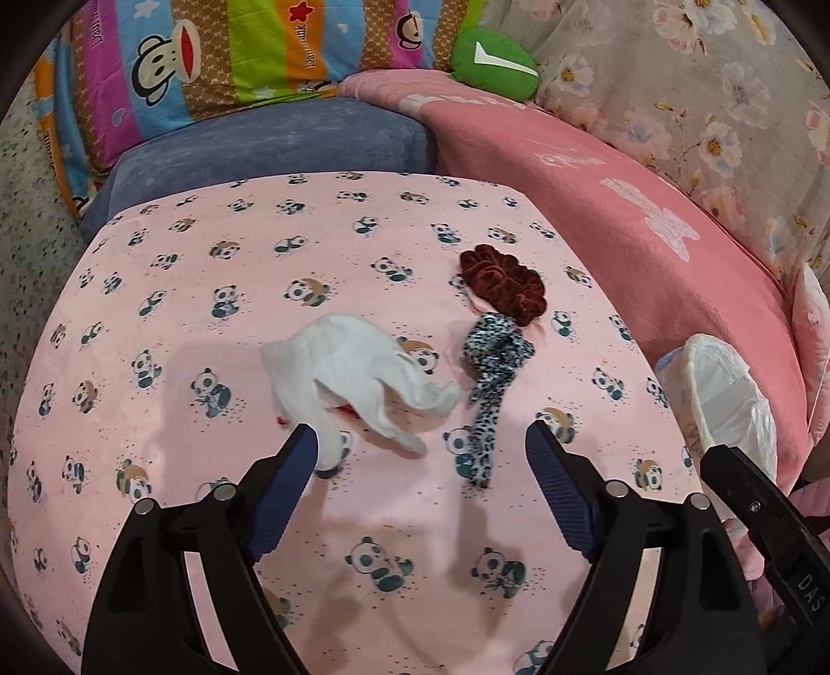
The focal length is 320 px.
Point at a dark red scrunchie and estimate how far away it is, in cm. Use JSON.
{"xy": [506, 281], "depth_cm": 24.3}
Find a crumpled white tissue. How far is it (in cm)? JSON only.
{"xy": [358, 379], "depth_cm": 17.7}
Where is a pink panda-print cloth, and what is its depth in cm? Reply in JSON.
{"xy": [207, 270], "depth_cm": 23.9}
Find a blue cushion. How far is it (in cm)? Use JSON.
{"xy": [270, 140], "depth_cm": 45.5}
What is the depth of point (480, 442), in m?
0.18
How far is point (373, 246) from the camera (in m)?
0.29
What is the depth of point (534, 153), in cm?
47.1
